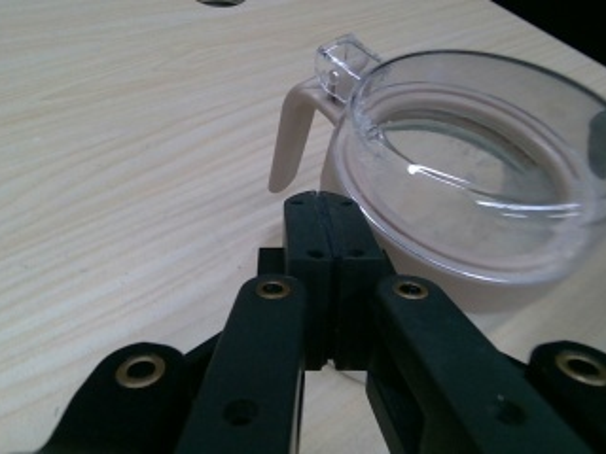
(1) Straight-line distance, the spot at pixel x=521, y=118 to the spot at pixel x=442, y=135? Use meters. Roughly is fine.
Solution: 0.02
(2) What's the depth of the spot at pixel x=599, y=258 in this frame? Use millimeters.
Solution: 233
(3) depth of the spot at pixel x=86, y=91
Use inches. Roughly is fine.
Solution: 10
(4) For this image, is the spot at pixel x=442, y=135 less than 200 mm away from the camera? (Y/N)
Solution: Y
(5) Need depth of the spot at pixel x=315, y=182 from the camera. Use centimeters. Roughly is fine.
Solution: 24
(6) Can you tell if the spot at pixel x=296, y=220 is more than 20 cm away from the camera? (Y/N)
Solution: N
